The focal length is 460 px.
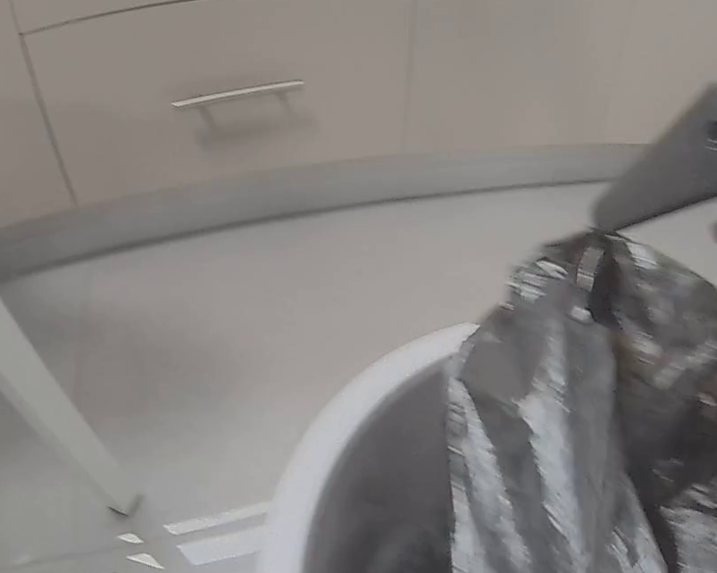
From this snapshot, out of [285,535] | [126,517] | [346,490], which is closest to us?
[285,535]

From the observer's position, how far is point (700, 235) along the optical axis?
0.80 metres

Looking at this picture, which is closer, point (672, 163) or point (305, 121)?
point (672, 163)

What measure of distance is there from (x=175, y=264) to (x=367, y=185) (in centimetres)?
32.6

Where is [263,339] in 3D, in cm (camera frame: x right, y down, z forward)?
(-11.0, 6.1, 53.0)

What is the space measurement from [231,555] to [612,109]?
33.99 inches

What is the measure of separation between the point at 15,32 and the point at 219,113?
253 mm

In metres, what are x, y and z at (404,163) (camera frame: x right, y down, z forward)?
(0.074, -0.198, 0.747)

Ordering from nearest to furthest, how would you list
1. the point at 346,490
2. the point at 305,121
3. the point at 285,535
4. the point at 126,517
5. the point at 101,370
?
the point at 285,535, the point at 346,490, the point at 126,517, the point at 101,370, the point at 305,121

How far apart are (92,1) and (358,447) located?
20.66 inches

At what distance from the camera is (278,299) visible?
586 mm

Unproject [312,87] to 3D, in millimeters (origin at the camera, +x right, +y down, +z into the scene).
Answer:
(-54, -252, 568)

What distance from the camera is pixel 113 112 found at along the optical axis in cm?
49.5

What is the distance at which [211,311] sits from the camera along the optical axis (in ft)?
1.84

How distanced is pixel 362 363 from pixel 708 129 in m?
0.43

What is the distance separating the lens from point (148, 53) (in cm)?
47.2

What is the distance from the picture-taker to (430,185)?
79.6 centimetres

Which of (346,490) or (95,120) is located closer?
(346,490)

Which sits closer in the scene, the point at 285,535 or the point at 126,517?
the point at 285,535

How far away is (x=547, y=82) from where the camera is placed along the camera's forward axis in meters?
0.67

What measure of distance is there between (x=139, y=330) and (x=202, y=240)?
0.20m

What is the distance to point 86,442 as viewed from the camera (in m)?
0.29

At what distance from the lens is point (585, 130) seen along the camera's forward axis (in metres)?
0.75
